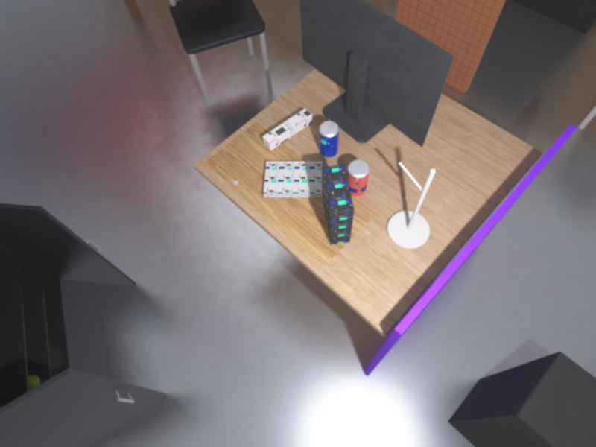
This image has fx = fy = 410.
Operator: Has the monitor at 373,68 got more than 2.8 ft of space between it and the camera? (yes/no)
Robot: Yes
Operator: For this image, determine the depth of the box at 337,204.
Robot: 3.6 ft
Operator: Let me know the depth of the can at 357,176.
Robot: 4.1 ft
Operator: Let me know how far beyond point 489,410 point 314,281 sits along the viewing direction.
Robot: 2.2 ft
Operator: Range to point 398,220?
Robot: 4.2 ft
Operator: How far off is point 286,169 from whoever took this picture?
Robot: 4.5 ft
